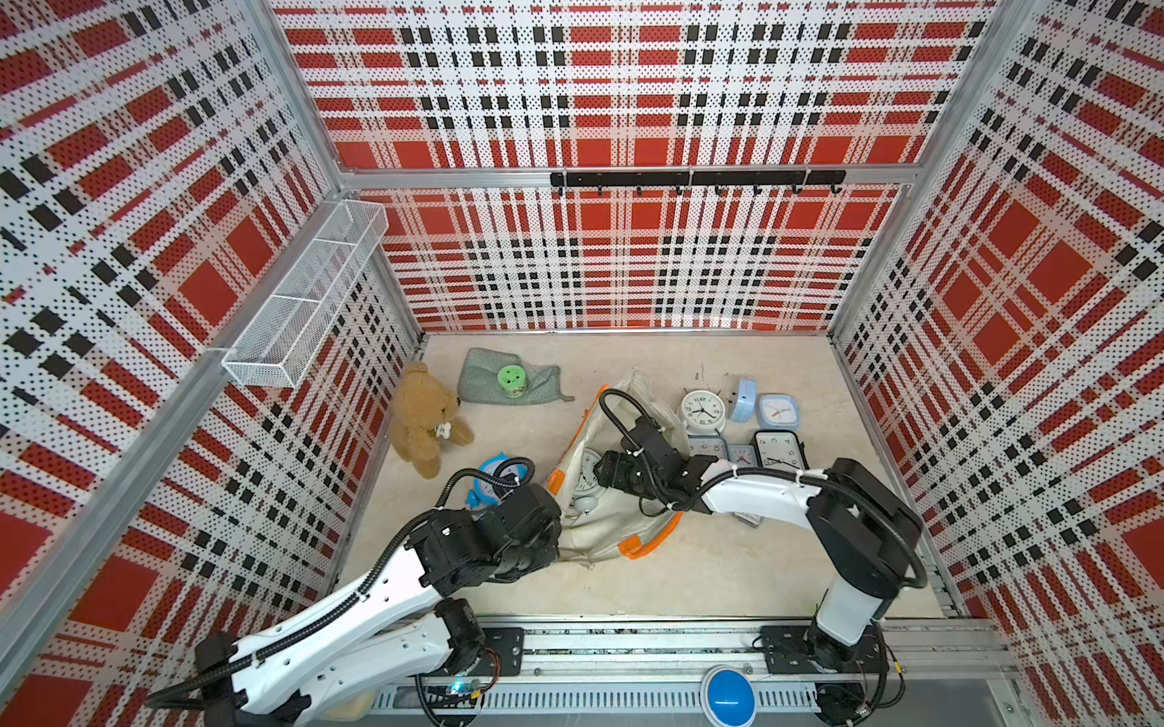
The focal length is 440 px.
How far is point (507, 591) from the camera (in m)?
0.820
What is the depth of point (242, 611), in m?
0.684
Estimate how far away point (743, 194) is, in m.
0.965
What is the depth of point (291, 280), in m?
0.734
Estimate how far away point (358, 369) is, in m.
1.011
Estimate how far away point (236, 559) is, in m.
0.674
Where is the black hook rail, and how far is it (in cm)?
(798, 179), 89.5 cm
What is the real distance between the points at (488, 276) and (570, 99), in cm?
47.3
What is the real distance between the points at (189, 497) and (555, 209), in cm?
80.0
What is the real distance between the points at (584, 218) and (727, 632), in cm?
88.5
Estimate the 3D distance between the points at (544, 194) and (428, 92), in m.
0.273
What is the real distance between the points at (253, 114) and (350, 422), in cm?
58.3
